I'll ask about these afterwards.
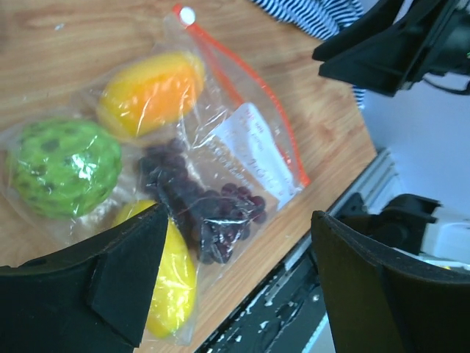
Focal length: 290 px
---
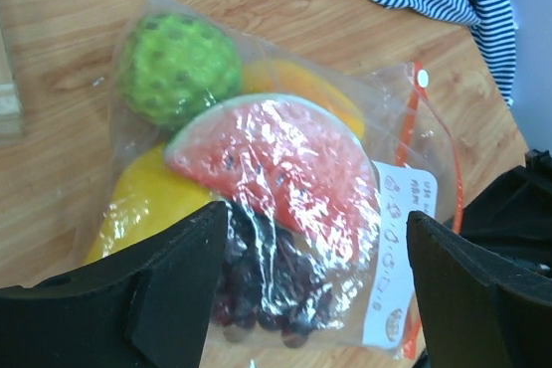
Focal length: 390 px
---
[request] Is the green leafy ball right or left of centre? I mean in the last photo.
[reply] Left.
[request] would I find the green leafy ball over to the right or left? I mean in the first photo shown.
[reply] Left.
